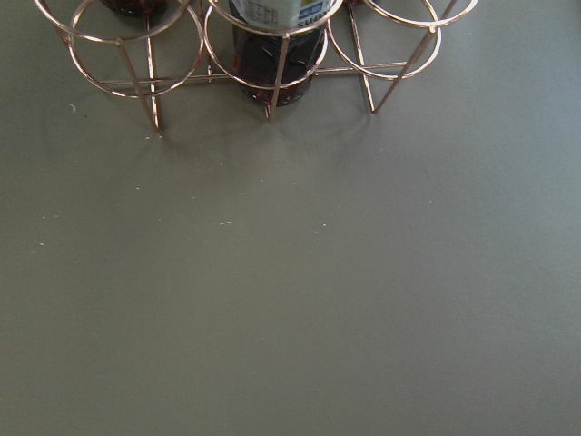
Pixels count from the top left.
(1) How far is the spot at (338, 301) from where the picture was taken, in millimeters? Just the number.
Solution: 325
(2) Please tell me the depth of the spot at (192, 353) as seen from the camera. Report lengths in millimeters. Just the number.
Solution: 303
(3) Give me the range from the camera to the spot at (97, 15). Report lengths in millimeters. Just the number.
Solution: 349
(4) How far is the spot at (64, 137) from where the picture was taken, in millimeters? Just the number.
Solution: 324
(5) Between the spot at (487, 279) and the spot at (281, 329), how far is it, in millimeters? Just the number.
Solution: 172
